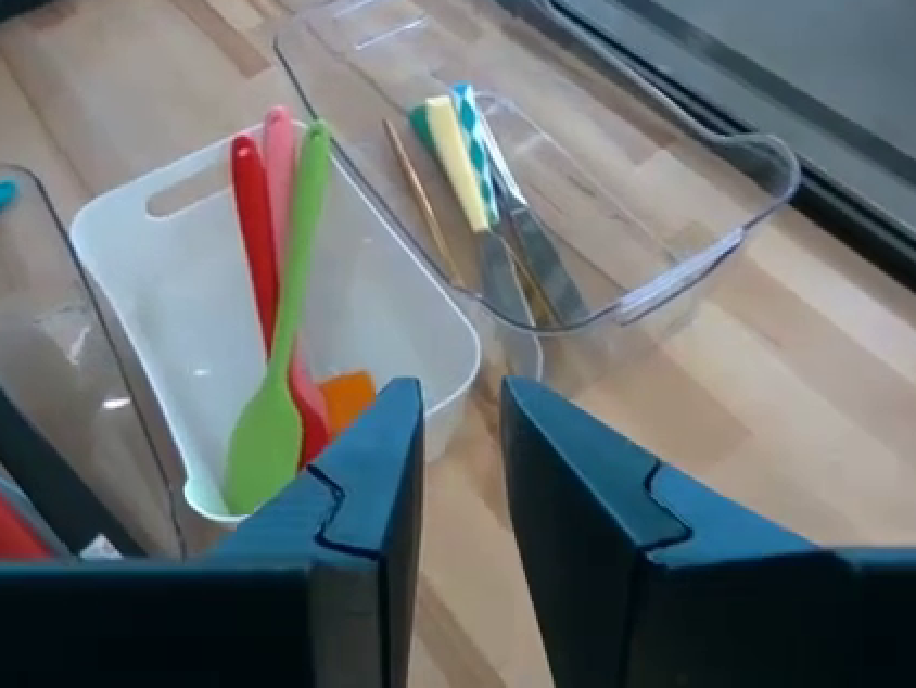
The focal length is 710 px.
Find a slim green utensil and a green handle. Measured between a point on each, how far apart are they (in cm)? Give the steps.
Slim green utensil: at (268, 437), depth ≈ 34.2 cm
Green handle: at (311, 179), depth ≈ 37.1 cm
Gap in the image plane ≈ 13.0 cm
Depth gap = 37.1 − 34.2 = 2.9 cm
Distance = √(gap in the image plane² + depth gap²) = √(13.0² + 2.9²) = 13.3 cm
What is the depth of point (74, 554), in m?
0.307
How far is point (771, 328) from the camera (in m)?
0.394
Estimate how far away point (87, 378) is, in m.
0.400
